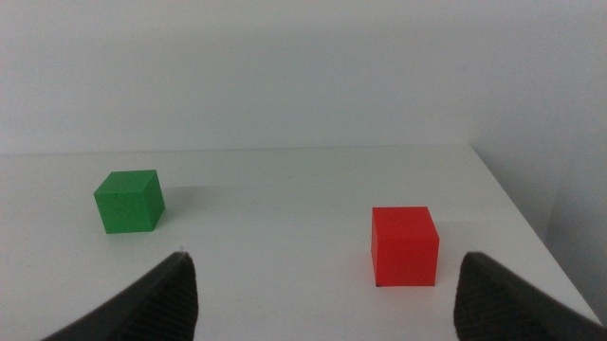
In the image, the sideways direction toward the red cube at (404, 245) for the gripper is right.
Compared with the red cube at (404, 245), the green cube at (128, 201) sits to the left in the photo.
